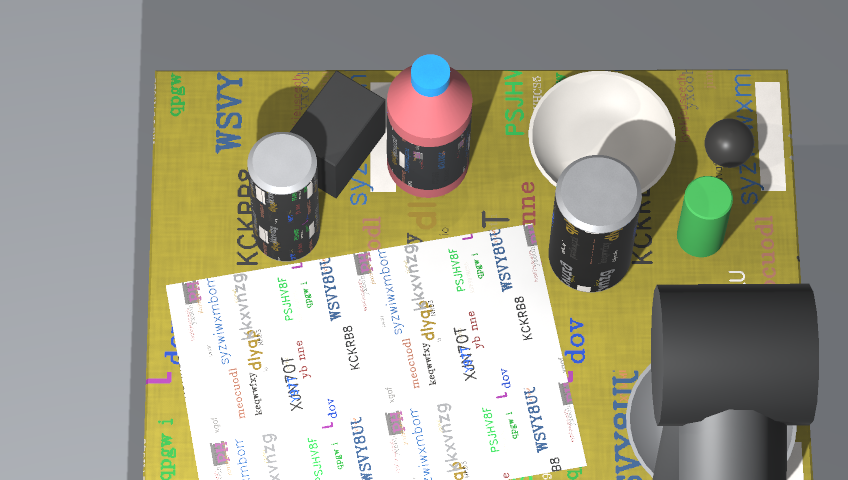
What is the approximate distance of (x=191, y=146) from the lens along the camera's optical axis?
8.500ft

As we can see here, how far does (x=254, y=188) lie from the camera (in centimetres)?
244.6

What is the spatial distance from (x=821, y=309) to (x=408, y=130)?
97.7 centimetres

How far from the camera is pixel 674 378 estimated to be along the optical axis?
6.222 feet

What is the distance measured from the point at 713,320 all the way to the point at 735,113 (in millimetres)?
728

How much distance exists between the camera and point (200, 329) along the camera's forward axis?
8.283 ft

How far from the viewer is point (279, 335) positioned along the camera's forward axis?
8.279 feet

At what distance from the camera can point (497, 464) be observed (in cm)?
248.1

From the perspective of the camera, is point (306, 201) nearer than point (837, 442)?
Yes

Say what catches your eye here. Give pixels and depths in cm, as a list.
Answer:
- cylinder (704, 216): 248.8 cm
- bowl (602, 126): 259.8 cm

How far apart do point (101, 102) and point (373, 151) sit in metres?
0.896

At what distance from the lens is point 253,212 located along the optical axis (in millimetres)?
2496

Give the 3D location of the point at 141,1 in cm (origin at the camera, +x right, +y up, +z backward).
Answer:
(-30.7, 25.9, -348.1)

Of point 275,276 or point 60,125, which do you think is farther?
point 60,125

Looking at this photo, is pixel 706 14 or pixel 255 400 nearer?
pixel 255 400

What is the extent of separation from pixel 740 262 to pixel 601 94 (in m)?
0.180

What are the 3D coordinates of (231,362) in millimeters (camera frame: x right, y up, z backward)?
(-151, -96, -2513)

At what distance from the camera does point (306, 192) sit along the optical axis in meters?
2.445
